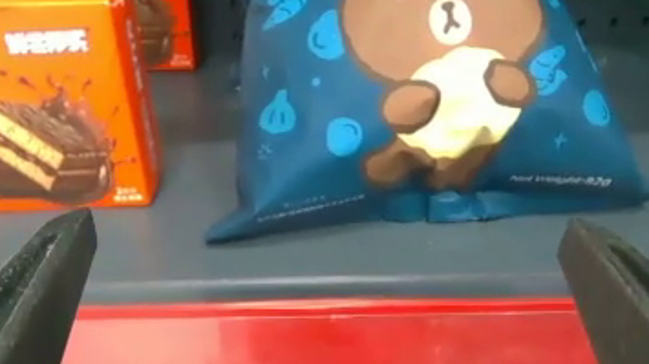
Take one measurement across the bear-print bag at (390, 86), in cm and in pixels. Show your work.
Physical span ≈ 15.5 cm
Edges: (242, 86), (600, 86)
Span in the image = 600 − 242 = 358 px
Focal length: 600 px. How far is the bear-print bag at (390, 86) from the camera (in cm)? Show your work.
Depth = focal length × physical span / span in the image = 600 × 15.5 / 358 = 26.0 cm
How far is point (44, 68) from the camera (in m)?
0.251
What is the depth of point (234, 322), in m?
0.241
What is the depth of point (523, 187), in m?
0.267
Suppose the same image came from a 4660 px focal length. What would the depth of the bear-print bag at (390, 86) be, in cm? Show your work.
Depth = focal length × physical span / span in the image = 4660 × 15.5 / 358 = 201.8 cm
